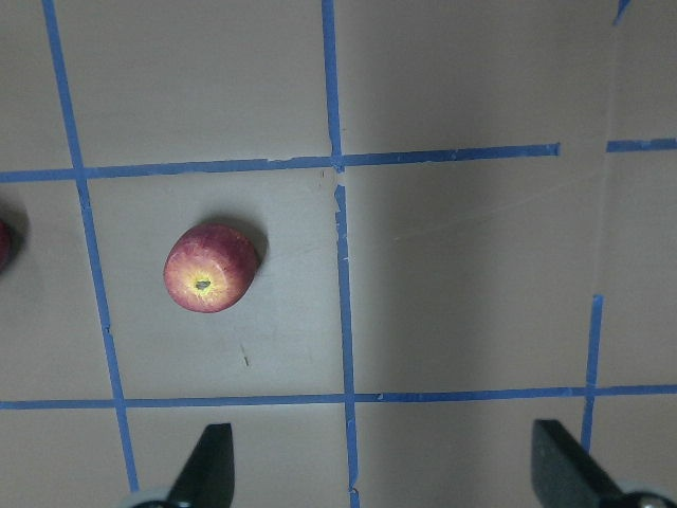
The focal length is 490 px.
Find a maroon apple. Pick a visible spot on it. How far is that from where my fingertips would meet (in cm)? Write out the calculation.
Where the fingertips would meet: pixel (379, 432), depth ≈ 16.0 cm
Maroon apple: pixel (213, 261), depth ≈ 40.2 cm
Forward = object depth - fingertip depth = 40.2 - 16.0 = 24.2 cm
Right of the fingertips ≈ -11.7 cm
Down from the fingertips ≈ -5.3 cm
Distance = sqrt(forward^2 + right^2 + down^2) = sqrt(24.2^2 + (-11.7)^2 + (-5.3)^2) = 27.4 cm
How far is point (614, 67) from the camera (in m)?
0.412
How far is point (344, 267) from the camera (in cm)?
46.6
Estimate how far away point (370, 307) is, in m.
0.475
